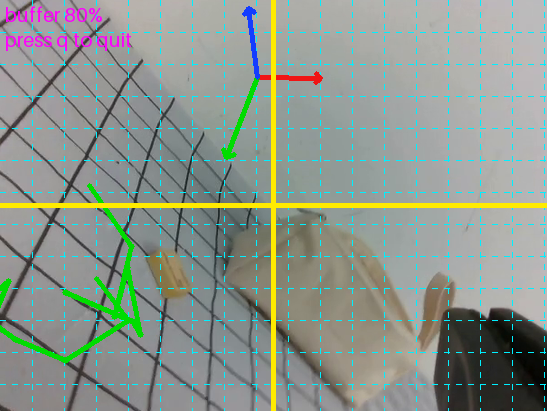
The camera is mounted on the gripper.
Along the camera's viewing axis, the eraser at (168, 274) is 0.393 metres out.
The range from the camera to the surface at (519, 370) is 0.086 metres.
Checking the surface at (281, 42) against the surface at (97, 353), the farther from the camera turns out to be the surface at (281, 42).
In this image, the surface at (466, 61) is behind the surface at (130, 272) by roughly 0.217 metres.
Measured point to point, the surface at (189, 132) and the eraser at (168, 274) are 0.240 metres apart.
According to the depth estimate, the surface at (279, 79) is 0.595 metres from the camera.
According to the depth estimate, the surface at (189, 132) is 0.595 metres from the camera.
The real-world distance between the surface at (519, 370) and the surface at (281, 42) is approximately 0.526 metres.
